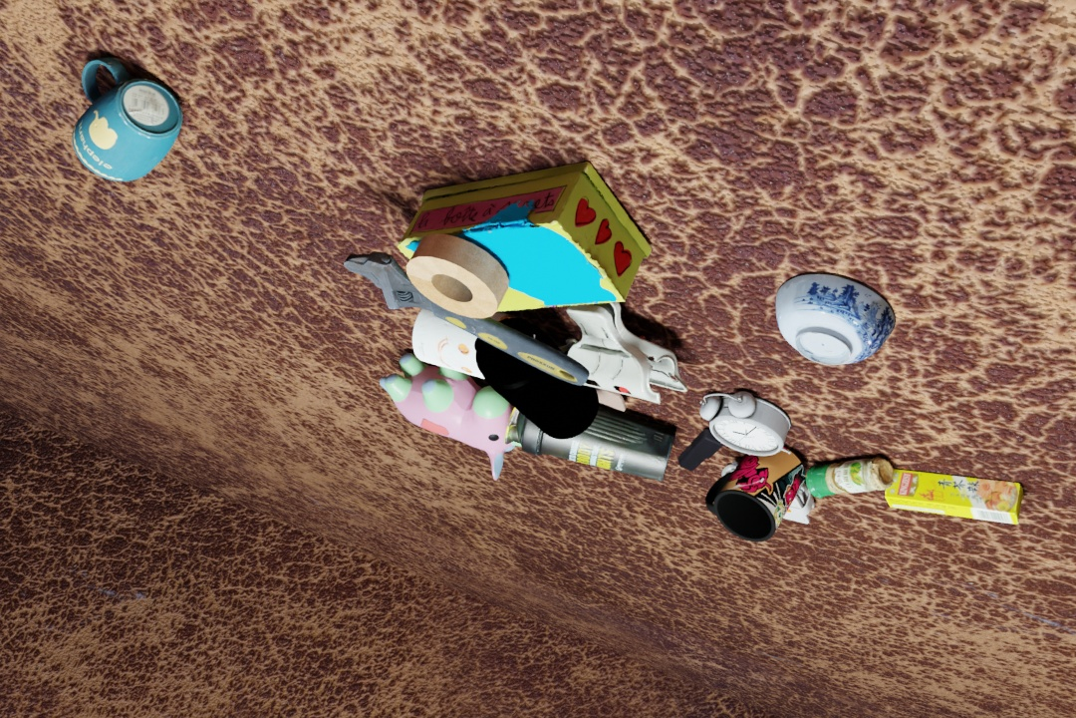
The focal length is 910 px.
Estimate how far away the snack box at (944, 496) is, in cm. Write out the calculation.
Opposite edges: (887, 487), (1020, 504)
Real size across the view ≈ 15.6 cm
Size in pixels = √((1020 − 887)² + (504 − 487)²) = 134 px
Distance from the camera = focal length × real size ÷ size in pixels = 910 × 15.6 ÷ 134 = 105.9 cm
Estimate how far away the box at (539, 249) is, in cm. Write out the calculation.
Opposite edges: (401, 252), (639, 228)
Real size across the view ≈ 23.1 cm
Size in pixels = √((639 − 401)² + (252 − 228)²) = 239 px
Distance from the camera = focal length × real size ÷ size in pixels = 910 × 23.1 ÷ 239 = 88.0 cm
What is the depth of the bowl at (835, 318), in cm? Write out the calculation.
Opposite edges: (776, 318), (895, 318)
Real size across the view ≈ 11.0 cm
Size in pixels = 895 − 776 = 119 px
Distance from the camera = focal length × real size ÷ size in pixels = 910 × 11.0 ÷ 119 = 84.1 cm
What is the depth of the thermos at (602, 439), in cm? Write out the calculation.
Opposite edges: (512, 417), (671, 452)
Real size across the view ≈ 21.7 cm
Size in pixels = √((671 − 512)² + (452 − 417)²) = 163 px
Distance from the camera = focal length × real size ÷ size in pixels = 910 × 21.7 ÷ 163 = 121.1 cm
